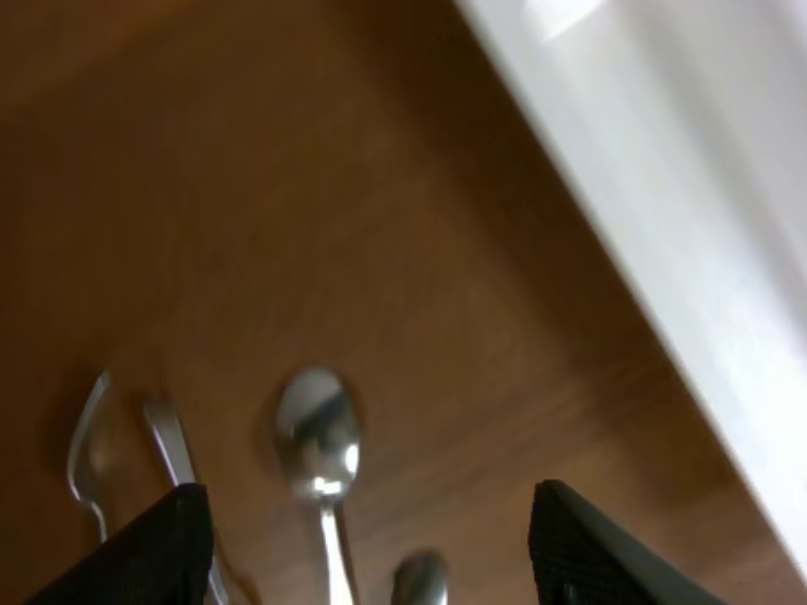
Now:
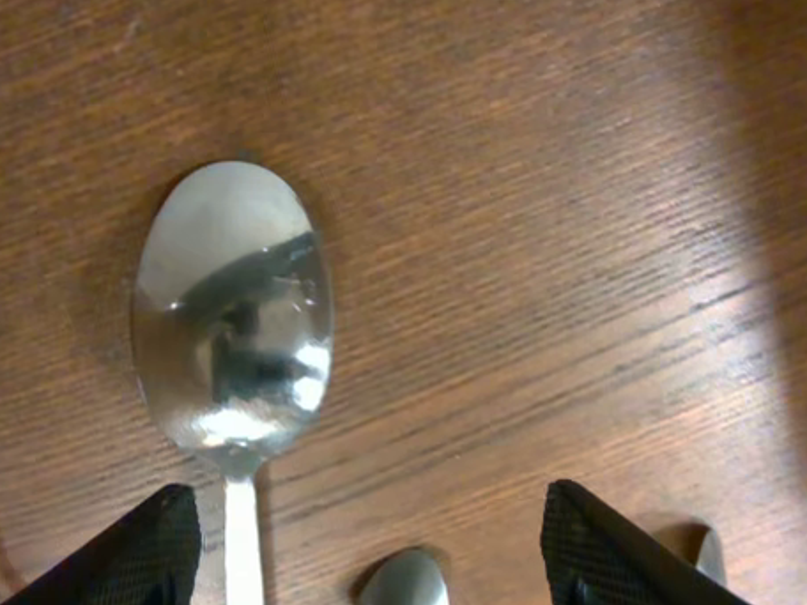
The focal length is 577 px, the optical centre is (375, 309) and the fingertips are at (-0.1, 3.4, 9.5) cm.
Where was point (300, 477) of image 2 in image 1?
[360, 514]
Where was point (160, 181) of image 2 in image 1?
[282, 381]
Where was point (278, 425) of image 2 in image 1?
[341, 484]
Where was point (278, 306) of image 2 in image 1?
[334, 429]
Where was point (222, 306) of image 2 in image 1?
[311, 431]
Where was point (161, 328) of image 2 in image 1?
[287, 443]
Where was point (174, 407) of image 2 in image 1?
[294, 479]
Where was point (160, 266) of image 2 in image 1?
[285, 416]
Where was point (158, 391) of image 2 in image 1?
[287, 473]
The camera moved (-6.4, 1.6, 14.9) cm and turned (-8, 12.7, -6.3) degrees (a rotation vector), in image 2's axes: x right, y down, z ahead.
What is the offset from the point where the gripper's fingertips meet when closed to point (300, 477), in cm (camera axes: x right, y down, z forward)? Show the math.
Match in image 1: (360, 514)
Lens distortion: small
Without the rotation = (360, 514) rotated by (8, -12.7, 6.3) degrees = (214, 422)
Parallax in x = 214 - 300 = -86 px
Pixels from centre = 214 - 375 = -161 px
Depth = (focal length × move right - pixels from centre × move ahead) / parallax = (577 × (-6.4) - (-161) × 14.9) / (-86) = (-3692.8 - (-2398.9)) / (-86) = -1293.9 / (-86) = 15.0 cm
Right of the camera = (x - centre x) × depth / focal length = (300 - 375) × 15.0 / 577 = -1.9 cm
Down from the camera = (y - centre y) × depth / focal length = (477 - 309) × 15.0 / 577 = 4.4 cm
From the fingertips = (right, down, depth) - fingertips = (-1.9, 4.4, 15.0) - (-0.1, 3.4, 9.5) = (-1.8, 1.0, 5.5) cm
If I closed now, would that point be between the fingertips? no
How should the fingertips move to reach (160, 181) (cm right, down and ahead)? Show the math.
Match in image 1: (282, 381)
Lens distortion: small
Without the rotation = (282, 381) rotated by (8, -12.7, 6.3) degrees = (141, 283)
Parallax in y = 283 - 181 = 102 px
Pixels from centre = 283 - 309 = -26 px
Depth = (focal length × move down - pixels from centre × move ahead) / parallax = (577 × 1.6 - (-26) × 14.9) / 102 = (923.2 - (-387.4)) / 102 = 1310.6 / 102 = 12.8 cm
Right of the camera = (x - centre x) × depth / focal length = (160 - 375) × 12.8 / 577 = -4.8 cm
Down from the camera = (y - centre y) × depth / focal length = (181 - 309) × 12.8 / 577 = -2.8 cm
From the fingertips = (right, down, depth) - fingertips = (-4.8, -2.8, 12.8) - (-0.1, 3.4, 9.5) = (-4.7, -6.2, 3.3) cm
If I closed now, would that point be between the fingertips? no
